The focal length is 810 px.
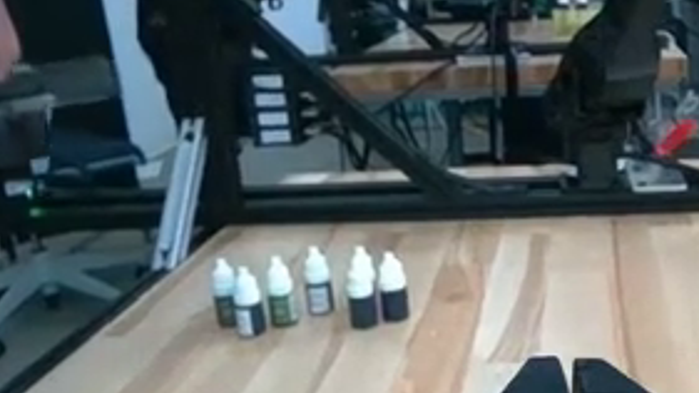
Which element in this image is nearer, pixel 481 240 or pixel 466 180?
pixel 481 240

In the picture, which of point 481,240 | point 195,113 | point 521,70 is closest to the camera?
point 481,240

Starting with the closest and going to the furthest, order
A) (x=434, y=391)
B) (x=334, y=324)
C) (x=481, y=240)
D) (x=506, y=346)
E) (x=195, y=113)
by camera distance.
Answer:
(x=434, y=391)
(x=506, y=346)
(x=334, y=324)
(x=481, y=240)
(x=195, y=113)

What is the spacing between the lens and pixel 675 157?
0.786 m

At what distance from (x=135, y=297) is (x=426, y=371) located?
0.935 feet

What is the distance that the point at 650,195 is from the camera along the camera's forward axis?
71.8 cm

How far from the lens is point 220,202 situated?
2.704 feet

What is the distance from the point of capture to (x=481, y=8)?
1839 mm

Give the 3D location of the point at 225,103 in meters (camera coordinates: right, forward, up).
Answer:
(-0.111, 0.803, 0.085)

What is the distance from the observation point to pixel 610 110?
70.0cm

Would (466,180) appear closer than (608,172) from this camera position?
No

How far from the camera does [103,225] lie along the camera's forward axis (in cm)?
88.3

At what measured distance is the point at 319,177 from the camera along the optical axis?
91.3 centimetres

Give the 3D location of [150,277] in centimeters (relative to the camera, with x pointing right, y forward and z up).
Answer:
(-16.3, 72.0, -7.0)

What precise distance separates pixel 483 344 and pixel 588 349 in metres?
0.068

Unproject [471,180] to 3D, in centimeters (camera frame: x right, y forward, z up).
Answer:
(12.4, 81.6, 1.6)

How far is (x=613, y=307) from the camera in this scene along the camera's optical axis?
0.543 meters

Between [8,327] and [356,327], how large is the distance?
2.641m

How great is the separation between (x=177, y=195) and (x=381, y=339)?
12.07 inches

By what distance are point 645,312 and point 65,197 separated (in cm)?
62.1

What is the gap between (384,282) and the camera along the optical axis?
569mm

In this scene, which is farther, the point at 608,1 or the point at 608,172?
the point at 608,172

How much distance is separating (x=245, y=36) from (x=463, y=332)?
38.2cm
